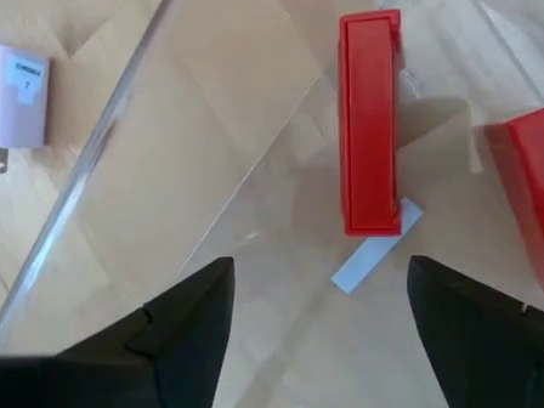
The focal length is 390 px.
Depth reading at pixel <7, 334>? Roughly is fine. Reply in plain English.
Pixel <7, 334> has a depth from the camera of 23 cm.
Say the depth of pixel <519, 394>. Roughly is fine. Reply in plain English.
Pixel <519, 394> appears at a camera distance of 6 cm.
What's the depth to pixel <279, 79>? Roughly is fine. Reply in plain English.
The z-distance from the camera to pixel <279, 79> is 15 cm.
Tell me how far into the scene pixel <383, 387> sits, measured from the camera. Roughly is fine. Reply in plain English.
Measured from the camera, pixel <383, 387> is 16 cm away.
